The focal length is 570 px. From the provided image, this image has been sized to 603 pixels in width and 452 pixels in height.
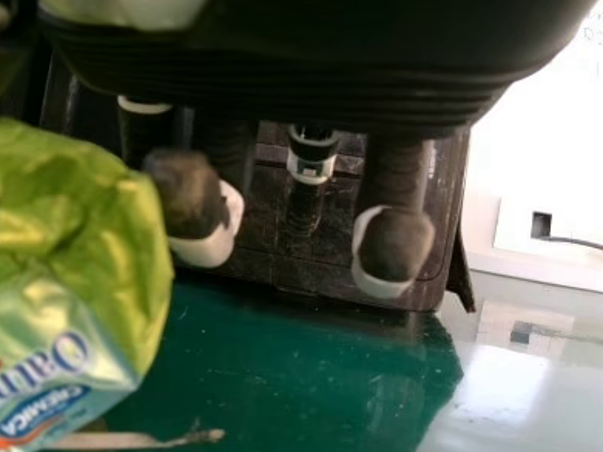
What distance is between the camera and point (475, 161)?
0.679m

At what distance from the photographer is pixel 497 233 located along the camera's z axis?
65.2 centimetres

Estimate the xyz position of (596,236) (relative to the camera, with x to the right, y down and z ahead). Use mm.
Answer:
(335, 9, 610)

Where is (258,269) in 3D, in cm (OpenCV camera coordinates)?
(-1.7, 1.7, 22.3)

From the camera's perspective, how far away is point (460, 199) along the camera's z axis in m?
0.224

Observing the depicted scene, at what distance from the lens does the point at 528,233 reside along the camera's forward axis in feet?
2.098

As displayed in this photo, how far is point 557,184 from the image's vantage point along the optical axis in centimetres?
63.9

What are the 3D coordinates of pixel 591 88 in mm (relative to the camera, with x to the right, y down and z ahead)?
(349, -168, 640)

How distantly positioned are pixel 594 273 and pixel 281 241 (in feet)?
1.665

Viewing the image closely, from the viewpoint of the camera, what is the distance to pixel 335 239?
0.218 meters

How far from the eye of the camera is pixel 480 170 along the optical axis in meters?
0.675

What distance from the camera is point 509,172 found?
0.662m

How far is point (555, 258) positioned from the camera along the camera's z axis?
2.037 ft
